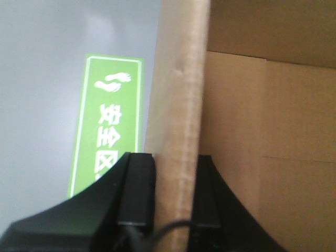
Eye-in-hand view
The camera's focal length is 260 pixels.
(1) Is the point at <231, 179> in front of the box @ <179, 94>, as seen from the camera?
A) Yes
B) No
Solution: B)
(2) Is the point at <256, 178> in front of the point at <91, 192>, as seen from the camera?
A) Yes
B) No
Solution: B)
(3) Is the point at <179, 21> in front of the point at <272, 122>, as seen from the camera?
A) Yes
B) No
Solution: A)
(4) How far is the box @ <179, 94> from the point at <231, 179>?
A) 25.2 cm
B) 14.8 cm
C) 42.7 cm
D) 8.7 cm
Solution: A)
